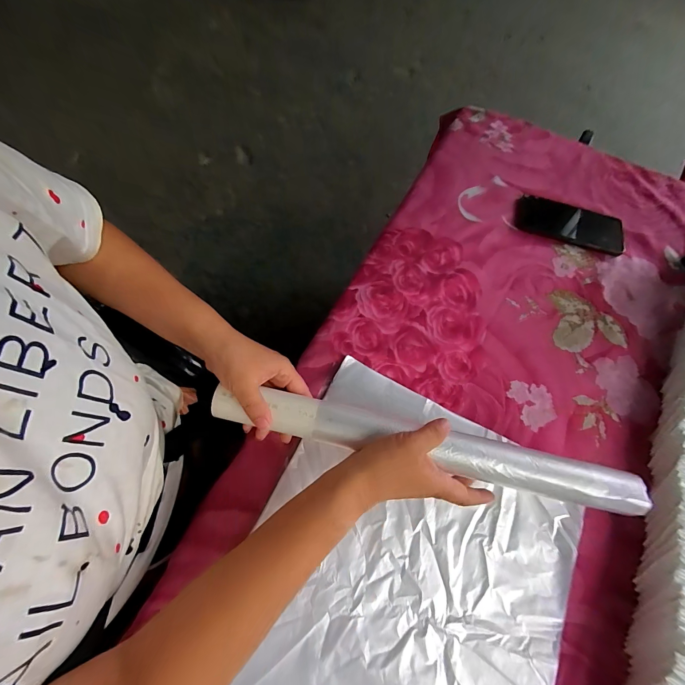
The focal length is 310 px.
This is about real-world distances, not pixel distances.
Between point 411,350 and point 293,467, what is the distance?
7.92 inches

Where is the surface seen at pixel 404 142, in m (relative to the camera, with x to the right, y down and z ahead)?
(0.291, -0.939, 1.471)

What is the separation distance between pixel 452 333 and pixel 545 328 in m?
0.13

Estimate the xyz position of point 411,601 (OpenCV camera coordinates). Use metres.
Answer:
(0.067, 0.252, 0.304)

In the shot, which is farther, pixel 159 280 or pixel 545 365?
pixel 545 365

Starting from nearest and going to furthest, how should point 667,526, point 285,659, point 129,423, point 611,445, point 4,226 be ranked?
1. point 4,226
2. point 129,423
3. point 285,659
4. point 667,526
5. point 611,445

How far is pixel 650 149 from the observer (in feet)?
5.23

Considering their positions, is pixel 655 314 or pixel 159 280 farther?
pixel 655 314

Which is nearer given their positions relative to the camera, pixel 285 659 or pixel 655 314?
pixel 285 659

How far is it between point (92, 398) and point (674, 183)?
0.88m

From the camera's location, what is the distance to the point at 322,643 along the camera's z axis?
0.28m

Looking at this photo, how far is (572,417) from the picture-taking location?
386 millimetres

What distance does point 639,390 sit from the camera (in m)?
0.40

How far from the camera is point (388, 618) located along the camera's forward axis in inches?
11.73

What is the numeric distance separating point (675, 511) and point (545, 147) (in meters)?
0.60

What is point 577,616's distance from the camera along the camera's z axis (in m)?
0.31

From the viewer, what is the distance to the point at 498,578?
315 millimetres

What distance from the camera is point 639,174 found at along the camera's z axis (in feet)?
1.80

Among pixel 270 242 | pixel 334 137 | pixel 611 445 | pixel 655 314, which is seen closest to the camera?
pixel 611 445

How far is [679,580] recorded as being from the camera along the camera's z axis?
29.1 centimetres

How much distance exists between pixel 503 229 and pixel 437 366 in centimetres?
26.8

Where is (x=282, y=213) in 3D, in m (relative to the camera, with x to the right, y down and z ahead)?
(-0.228, -0.493, 1.198)

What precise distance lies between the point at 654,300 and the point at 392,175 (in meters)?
1.25
